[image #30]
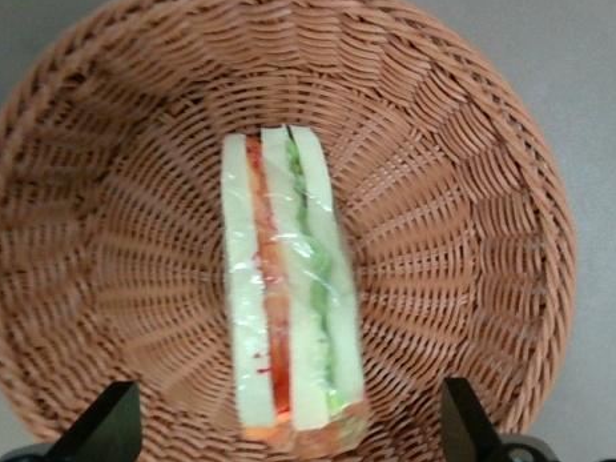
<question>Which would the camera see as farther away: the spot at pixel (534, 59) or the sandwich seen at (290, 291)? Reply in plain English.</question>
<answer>Of the spot at pixel (534, 59) and the sandwich seen at (290, 291), the camera is farther from the spot at pixel (534, 59).</answer>
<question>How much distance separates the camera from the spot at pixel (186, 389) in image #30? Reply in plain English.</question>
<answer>The distance from the camera to the spot at pixel (186, 389) in image #30 comes out to 0.311 m.</answer>
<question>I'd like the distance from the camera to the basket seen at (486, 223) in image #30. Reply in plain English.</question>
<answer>In camera coordinates, the basket seen at (486, 223) in image #30 has a depth of 0.263 m.</answer>
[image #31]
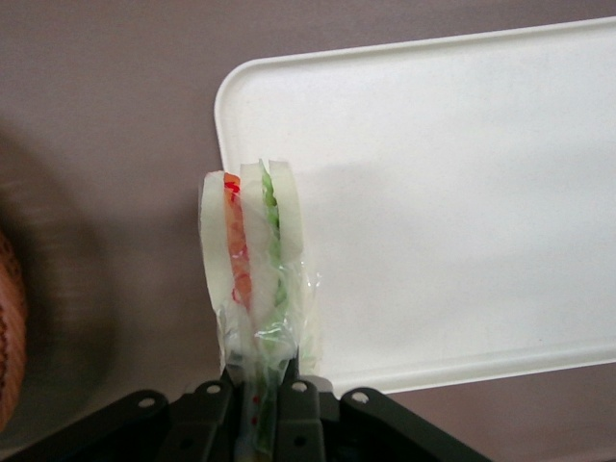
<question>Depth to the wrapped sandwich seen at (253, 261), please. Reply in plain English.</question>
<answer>Seen from the camera, the wrapped sandwich seen at (253, 261) lies at a depth of 0.146 m.</answer>
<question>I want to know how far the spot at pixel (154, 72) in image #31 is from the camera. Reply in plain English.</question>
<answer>The spot at pixel (154, 72) in image #31 sits 0.252 m from the camera.</answer>
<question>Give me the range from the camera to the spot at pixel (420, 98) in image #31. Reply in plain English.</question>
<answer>The distance from the camera to the spot at pixel (420, 98) in image #31 is 0.262 m.</answer>
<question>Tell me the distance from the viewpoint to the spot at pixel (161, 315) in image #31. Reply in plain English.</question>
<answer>The photo places the spot at pixel (161, 315) in image #31 at a depth of 0.298 m.</answer>
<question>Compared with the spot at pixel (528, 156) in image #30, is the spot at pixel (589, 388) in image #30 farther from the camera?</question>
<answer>Yep</answer>
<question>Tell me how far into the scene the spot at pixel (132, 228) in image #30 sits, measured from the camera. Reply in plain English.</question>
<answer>The spot at pixel (132, 228) in image #30 sits 0.295 m from the camera.</answer>
